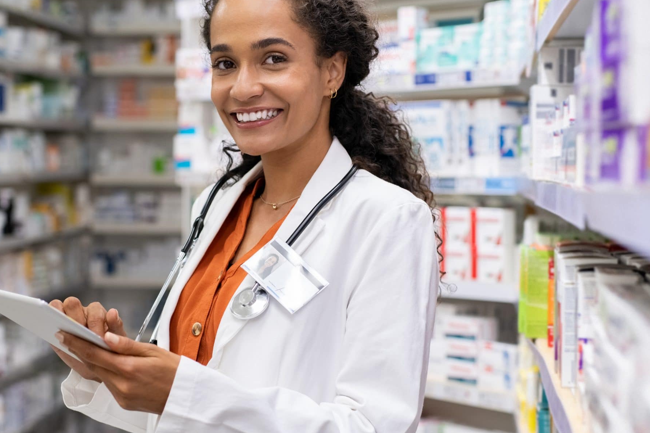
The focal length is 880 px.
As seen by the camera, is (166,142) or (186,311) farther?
(166,142)

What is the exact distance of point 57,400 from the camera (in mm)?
5771

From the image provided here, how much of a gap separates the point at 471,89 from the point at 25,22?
11.6 ft

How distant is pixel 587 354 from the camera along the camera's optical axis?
143 cm

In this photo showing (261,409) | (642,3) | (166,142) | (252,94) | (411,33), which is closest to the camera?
(642,3)

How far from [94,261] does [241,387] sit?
5356 mm

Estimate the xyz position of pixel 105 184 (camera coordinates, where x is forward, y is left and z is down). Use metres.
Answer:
(6.69, 1.69, -0.24)

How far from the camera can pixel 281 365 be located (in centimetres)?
158

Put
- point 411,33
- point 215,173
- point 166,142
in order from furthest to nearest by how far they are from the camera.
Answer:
point 166,142
point 411,33
point 215,173

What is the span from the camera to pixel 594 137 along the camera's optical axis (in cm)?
109

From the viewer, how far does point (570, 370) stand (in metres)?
1.64

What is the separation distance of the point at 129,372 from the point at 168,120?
16.8 feet

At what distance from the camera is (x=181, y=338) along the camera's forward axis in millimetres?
1752

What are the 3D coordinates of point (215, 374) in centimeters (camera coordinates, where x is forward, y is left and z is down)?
(142, 18, 26)

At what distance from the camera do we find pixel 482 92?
3625 mm

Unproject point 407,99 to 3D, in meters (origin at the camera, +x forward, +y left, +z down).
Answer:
(3.83, -0.36, -0.51)

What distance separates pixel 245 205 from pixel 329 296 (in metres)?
0.43

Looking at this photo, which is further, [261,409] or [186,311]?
[186,311]

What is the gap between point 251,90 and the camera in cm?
167

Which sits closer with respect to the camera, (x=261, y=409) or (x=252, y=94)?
(x=261, y=409)

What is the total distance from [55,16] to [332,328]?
4.90m

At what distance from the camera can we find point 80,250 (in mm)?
6500

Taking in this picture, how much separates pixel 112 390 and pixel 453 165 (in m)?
2.04
